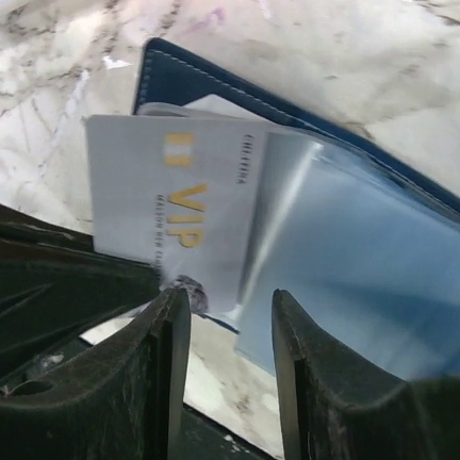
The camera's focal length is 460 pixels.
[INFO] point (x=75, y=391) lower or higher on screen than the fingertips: lower
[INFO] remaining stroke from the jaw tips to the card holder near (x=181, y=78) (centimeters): 6.9
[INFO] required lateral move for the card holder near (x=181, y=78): left
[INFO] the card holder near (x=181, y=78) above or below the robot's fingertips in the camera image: above
